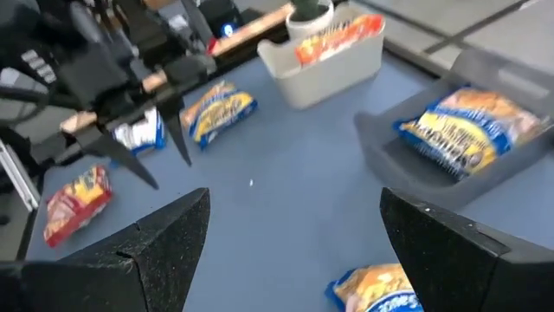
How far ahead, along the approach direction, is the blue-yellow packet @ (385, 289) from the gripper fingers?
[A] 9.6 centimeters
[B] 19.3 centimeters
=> [A] 9.6 centimeters
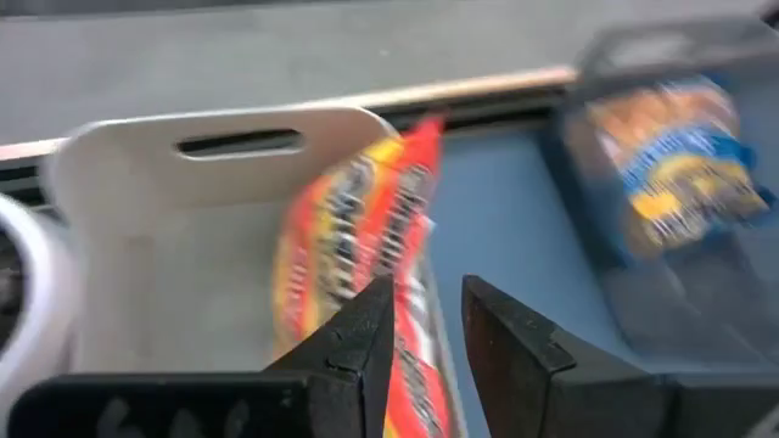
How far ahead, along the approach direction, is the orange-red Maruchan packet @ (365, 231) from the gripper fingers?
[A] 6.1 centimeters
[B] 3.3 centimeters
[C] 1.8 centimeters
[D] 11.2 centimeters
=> [B] 3.3 centimeters
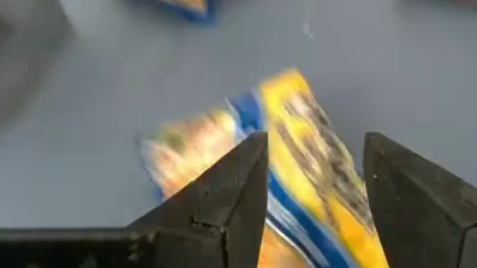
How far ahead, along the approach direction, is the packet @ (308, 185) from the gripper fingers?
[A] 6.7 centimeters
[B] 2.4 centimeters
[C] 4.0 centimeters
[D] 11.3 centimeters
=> [A] 6.7 centimeters
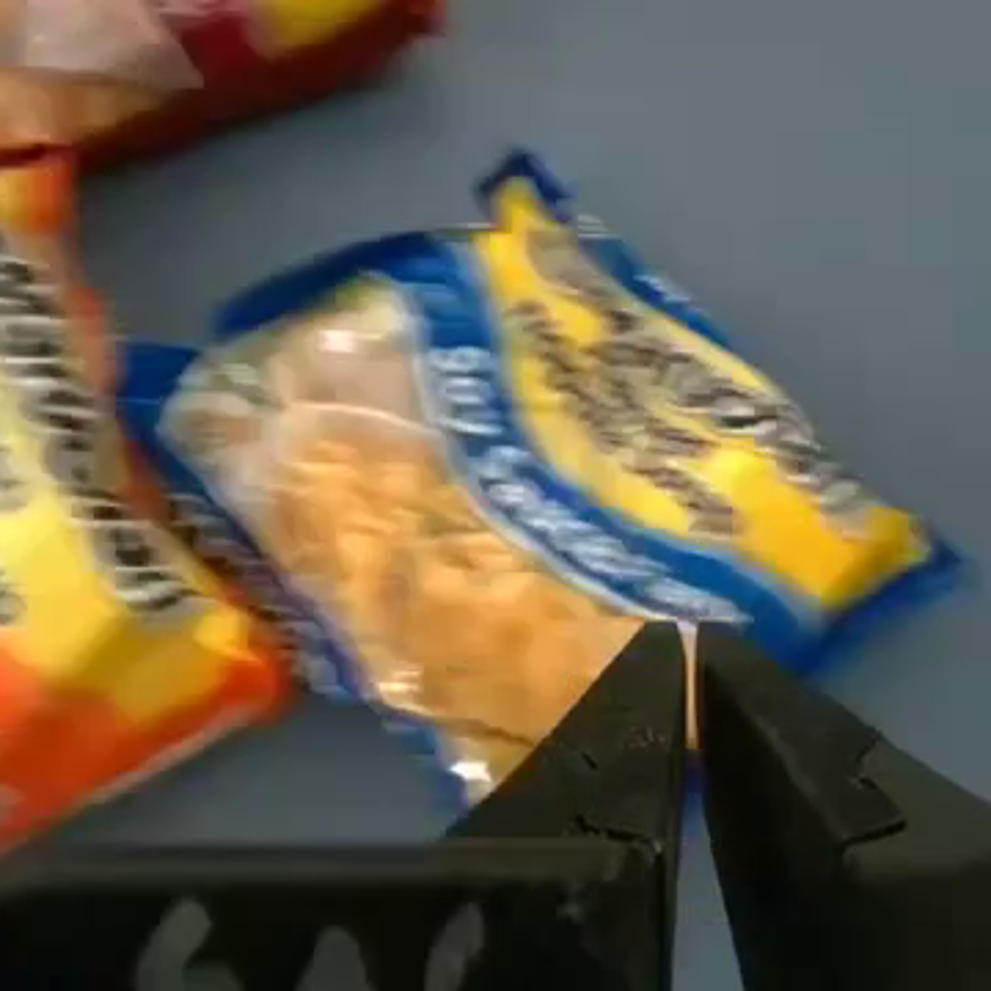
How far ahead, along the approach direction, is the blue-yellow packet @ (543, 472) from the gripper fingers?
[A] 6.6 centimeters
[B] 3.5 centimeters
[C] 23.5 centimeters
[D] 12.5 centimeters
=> [A] 6.6 centimeters
